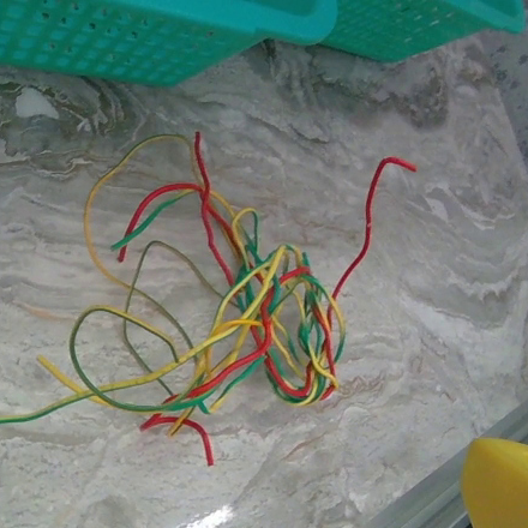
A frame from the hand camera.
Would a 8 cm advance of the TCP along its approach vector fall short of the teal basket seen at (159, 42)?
Yep
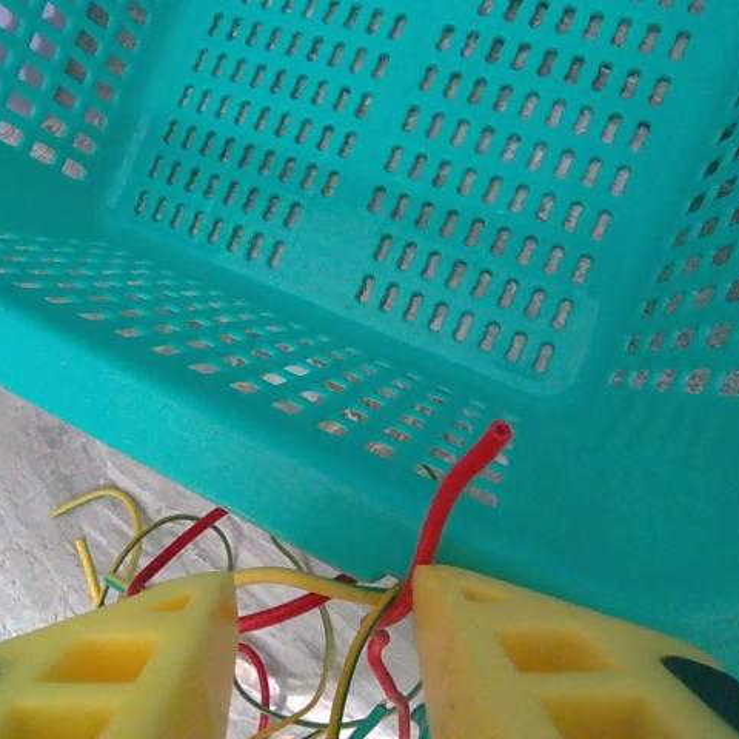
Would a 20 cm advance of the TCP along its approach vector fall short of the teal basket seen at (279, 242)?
Nope
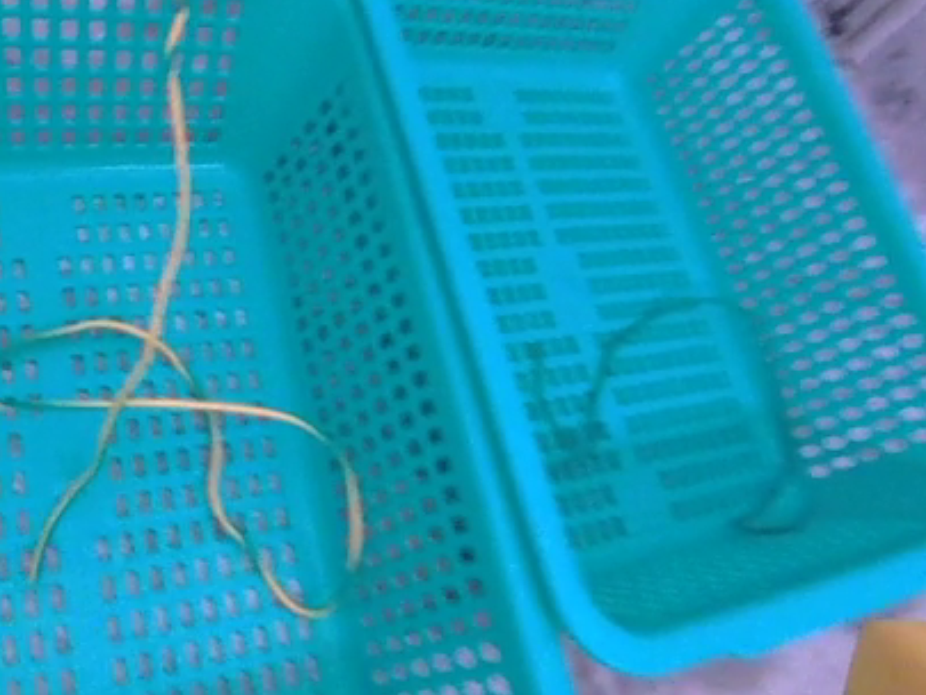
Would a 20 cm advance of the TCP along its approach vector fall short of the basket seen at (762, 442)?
Yep
